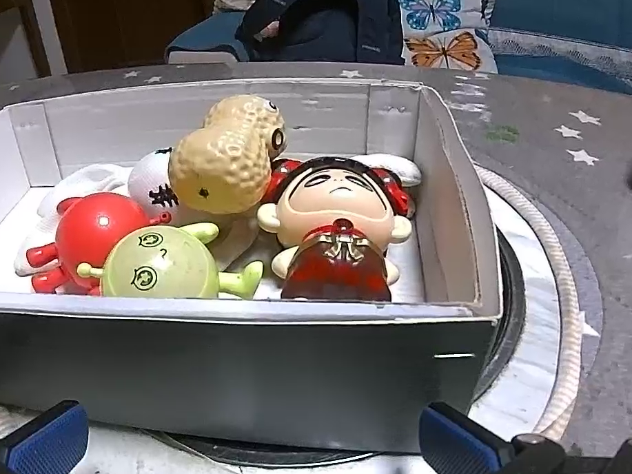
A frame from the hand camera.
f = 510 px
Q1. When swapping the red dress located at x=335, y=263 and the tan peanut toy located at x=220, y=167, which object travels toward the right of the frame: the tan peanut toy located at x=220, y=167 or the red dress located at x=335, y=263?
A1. the tan peanut toy

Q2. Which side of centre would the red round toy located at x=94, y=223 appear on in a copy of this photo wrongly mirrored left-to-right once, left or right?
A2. right

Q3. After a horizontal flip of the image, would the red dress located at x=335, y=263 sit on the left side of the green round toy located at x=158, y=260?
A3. yes

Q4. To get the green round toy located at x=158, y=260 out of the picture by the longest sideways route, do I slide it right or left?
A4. right

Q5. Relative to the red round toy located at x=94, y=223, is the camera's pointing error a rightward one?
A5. yes

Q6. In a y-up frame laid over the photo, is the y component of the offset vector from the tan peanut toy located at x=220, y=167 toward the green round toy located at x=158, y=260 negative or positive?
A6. negative

